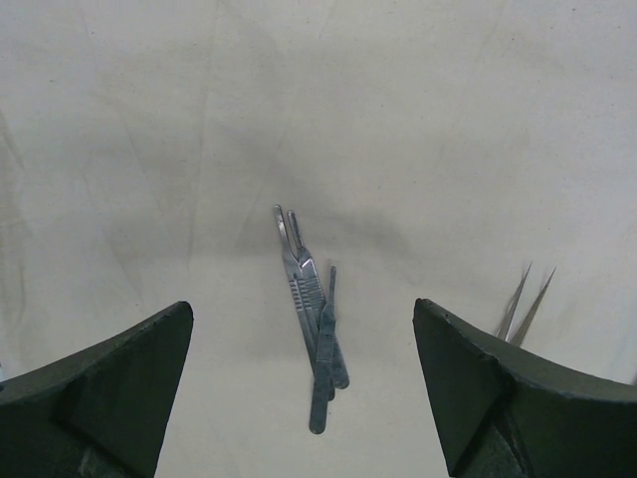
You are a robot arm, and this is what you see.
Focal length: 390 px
Prompt: What's the distance from my viewpoint to the spot at pixel x=485, y=453?
Response: It's 8.7 centimeters away.

Prompt: Check if the spot at pixel x=345, y=36 is closer to camera than the spot at pixel x=166, y=412.
Response: No.

Prompt: depth of the spot at pixel x=210, y=235
Response: 22.1 centimeters or so.

Prompt: Not the pixel distance, the real one: how far is the spot at pixel x=485, y=453 from the spot at pixel x=41, y=48?
Response: I get 24.7 centimeters.

